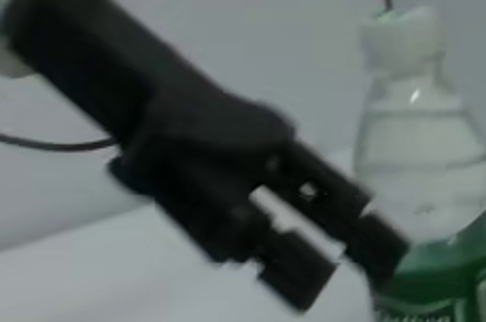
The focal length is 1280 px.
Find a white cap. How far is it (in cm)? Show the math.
Position in the image: (402, 41)
Edges: (364, 46), (442, 35)
Size in pixels = √((442 − 364)² + (46 − 35)²) = 79 px
Actual size ≈ 3.1 cm
Distance from the camera = focal length × actual size / size in pixels = 1280 × 3.1 / 79 = 50.2 cm
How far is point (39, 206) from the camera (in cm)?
97.1
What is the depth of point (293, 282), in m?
0.47
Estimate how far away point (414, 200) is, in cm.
50.3
